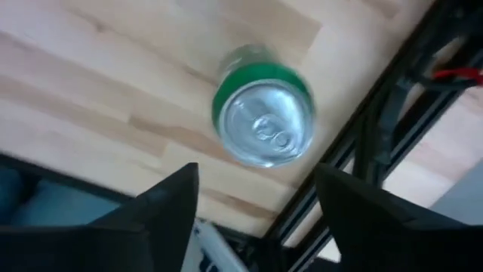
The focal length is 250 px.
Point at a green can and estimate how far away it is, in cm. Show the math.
Position in the image: (263, 114)
Edges: (213, 97), (314, 114)
Apparent size = √((314 - 213)² + (114 - 97)²) = 102 px
True size ≈ 5.9 cm
Depth = focal length × true size / apparent size = 250 × 5.9 / 102 = 14.5 cm
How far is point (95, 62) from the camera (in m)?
0.239
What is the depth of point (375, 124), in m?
0.235
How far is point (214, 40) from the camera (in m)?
0.232
